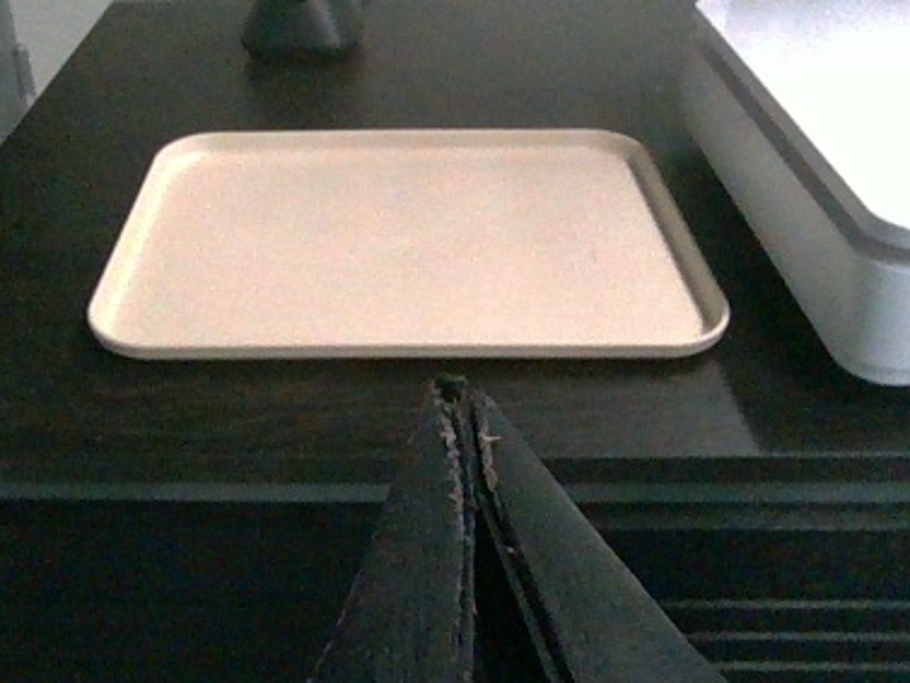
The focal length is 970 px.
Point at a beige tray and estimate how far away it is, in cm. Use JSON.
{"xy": [310, 240], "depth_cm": 53.0}
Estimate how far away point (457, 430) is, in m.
0.092
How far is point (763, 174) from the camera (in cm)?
47.8
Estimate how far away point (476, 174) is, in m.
0.585
